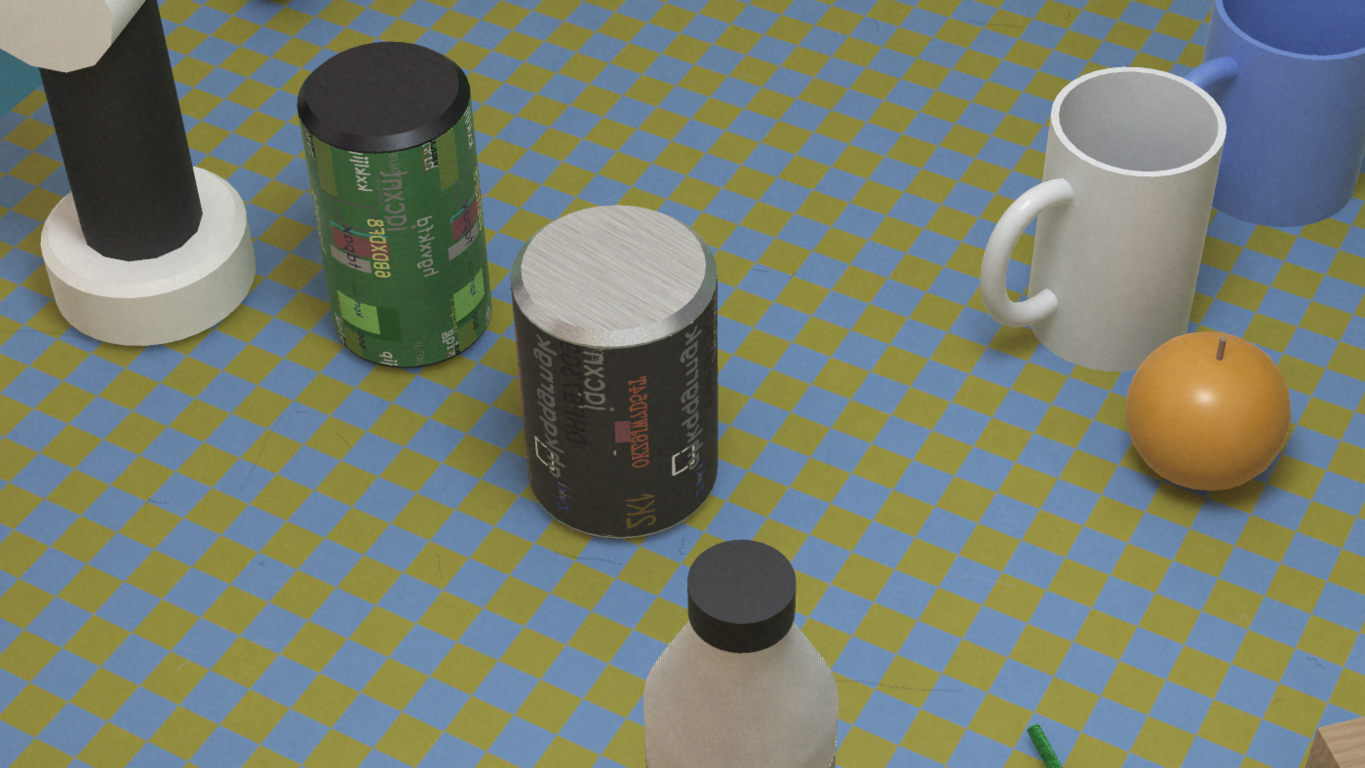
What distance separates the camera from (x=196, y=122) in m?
1.058

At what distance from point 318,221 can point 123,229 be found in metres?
0.084

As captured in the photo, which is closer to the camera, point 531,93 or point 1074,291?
point 1074,291

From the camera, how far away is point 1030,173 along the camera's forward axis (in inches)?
40.31

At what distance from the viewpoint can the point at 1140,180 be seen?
0.865 meters

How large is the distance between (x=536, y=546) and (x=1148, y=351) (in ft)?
0.855

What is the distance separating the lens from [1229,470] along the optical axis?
0.861 meters

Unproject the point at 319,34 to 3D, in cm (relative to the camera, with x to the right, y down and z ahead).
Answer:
(-17.4, -16.7, 110.3)

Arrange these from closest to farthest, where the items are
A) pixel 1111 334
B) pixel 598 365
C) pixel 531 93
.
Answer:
pixel 598 365, pixel 1111 334, pixel 531 93

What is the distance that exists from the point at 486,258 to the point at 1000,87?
0.904 feet

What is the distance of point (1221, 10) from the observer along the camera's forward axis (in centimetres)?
95.7

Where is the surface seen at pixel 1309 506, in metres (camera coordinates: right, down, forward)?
(0.241, 0.047, 0.885)

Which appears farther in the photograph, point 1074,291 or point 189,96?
point 189,96

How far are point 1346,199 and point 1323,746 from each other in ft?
1.074

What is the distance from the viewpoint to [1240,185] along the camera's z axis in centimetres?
98.9

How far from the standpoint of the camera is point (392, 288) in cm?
90.7

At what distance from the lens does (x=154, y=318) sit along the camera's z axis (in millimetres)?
940
